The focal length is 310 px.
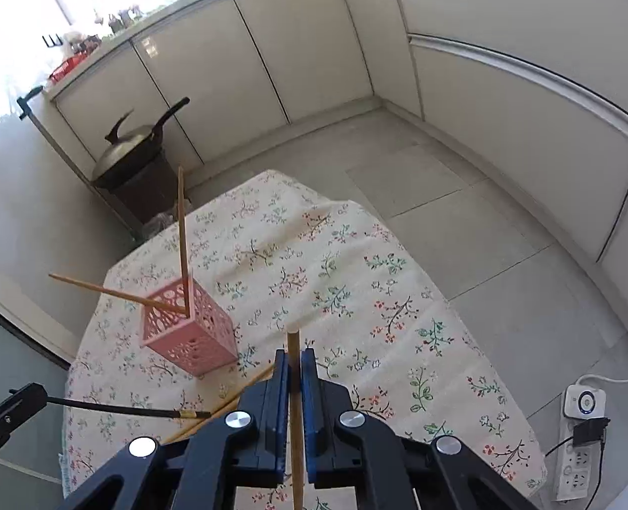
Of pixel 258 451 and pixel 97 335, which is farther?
pixel 97 335

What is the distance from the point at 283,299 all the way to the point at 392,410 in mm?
197

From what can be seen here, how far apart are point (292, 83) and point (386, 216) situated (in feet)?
2.35

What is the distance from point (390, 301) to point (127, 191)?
967 millimetres

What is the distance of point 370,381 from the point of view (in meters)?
0.29

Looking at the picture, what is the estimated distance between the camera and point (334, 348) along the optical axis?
327mm

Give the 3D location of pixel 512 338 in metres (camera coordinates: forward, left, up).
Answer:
(0.502, -0.397, -0.153)

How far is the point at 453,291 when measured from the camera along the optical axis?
24.22 inches

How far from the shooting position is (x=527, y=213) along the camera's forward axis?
685 mm

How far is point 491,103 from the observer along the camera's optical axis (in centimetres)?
58.8

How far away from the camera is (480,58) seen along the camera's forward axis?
1.727ft

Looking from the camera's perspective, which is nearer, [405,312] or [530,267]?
[405,312]

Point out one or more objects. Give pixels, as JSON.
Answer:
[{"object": "black chopstick", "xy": [120, 409]}, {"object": "wooden chopstick", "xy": [297, 434]}, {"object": "power strip", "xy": [578, 453]}]

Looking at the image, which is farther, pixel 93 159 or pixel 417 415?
pixel 93 159

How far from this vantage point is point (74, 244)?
76.1 cm

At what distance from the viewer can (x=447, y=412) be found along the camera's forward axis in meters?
0.24

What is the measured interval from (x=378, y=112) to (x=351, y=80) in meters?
0.20

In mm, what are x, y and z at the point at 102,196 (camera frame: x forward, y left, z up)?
(832, 695, 213)
